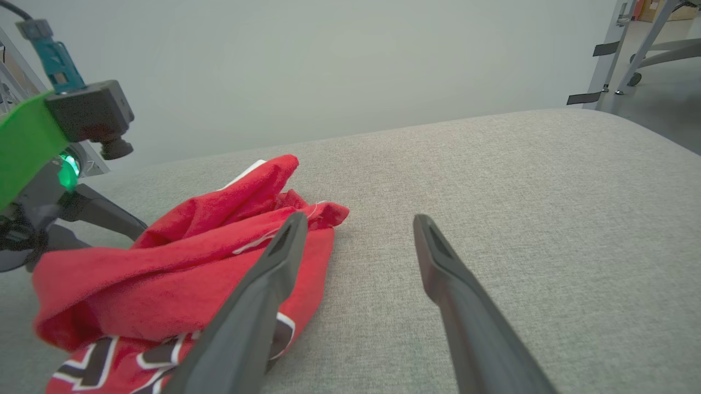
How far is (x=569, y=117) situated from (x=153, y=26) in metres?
0.714

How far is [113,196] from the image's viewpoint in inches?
13.24

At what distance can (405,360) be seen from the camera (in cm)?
14.3

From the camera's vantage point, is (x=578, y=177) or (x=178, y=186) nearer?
(x=578, y=177)

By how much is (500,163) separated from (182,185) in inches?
14.30

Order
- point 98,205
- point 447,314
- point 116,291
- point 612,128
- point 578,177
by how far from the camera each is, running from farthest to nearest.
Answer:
1. point 612,128
2. point 578,177
3. point 98,205
4. point 116,291
5. point 447,314

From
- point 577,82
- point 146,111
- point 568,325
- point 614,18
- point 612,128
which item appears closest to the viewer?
point 568,325

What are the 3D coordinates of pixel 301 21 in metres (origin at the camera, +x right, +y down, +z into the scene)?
(-0.087, -0.316, 0.480)

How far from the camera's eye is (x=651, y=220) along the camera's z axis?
18.7 cm

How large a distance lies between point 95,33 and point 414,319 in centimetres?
75.7

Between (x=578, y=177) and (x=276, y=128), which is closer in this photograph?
(x=578, y=177)

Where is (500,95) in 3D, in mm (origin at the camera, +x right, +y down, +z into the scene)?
(310, -207, 545)

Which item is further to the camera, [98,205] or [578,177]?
[578,177]

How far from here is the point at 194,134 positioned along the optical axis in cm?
64.0

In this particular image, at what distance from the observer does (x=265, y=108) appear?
58.8cm

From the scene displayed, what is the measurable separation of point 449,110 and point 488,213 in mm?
419

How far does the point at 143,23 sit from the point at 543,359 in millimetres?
736

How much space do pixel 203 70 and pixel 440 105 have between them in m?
0.496

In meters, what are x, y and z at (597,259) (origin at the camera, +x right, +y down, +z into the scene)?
(0.162, 0.041, 0.169)

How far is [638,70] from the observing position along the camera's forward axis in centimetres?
134.9

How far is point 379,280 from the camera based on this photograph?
0.597 ft

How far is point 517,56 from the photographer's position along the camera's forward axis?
49.9cm

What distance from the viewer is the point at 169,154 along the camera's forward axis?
0.681 m
